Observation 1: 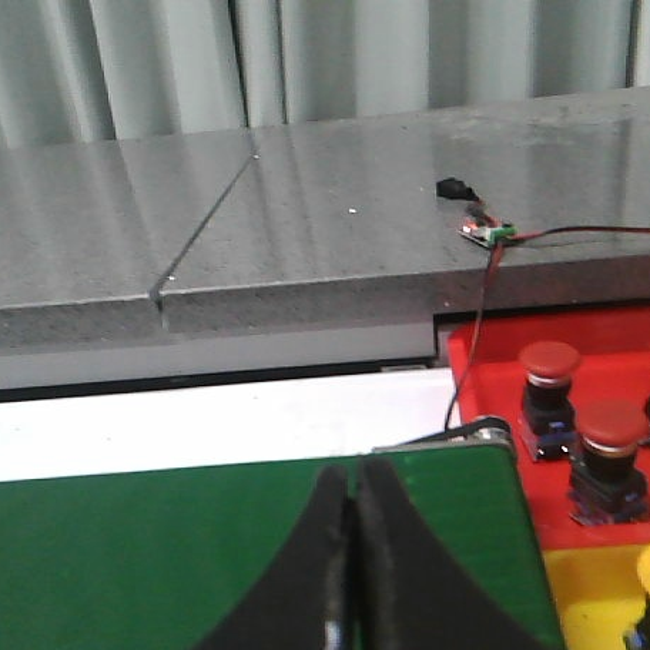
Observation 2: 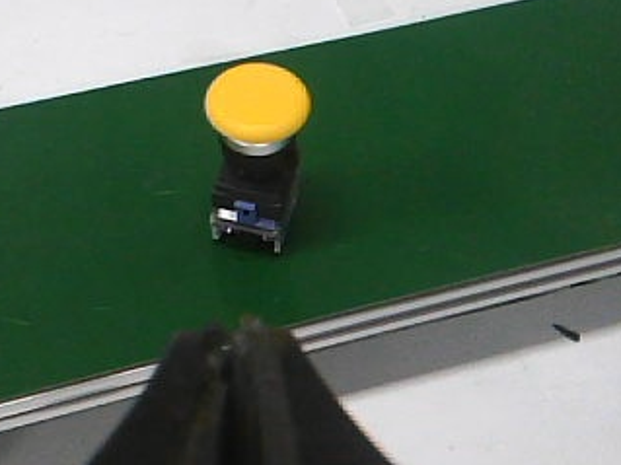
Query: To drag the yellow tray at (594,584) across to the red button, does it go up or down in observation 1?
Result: up
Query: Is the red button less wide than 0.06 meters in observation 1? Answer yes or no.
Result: yes
